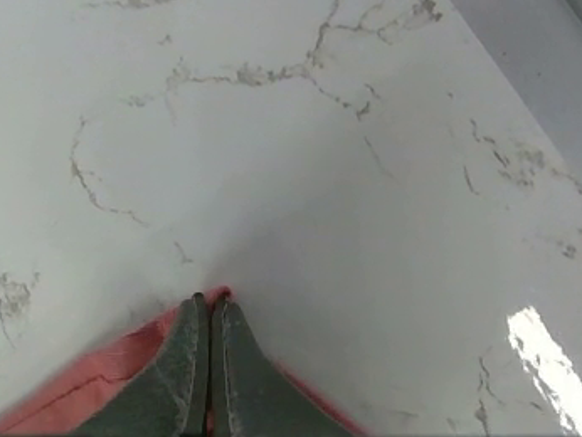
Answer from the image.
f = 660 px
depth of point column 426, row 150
approximately 14.1 centimeters

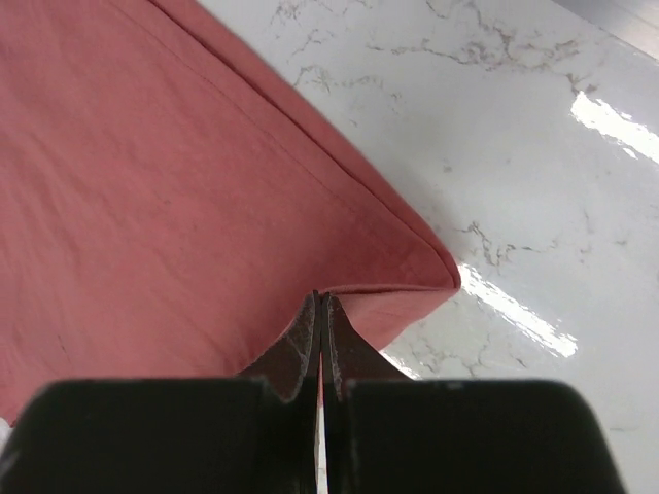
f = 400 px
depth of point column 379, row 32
approximately 17.2 centimeters

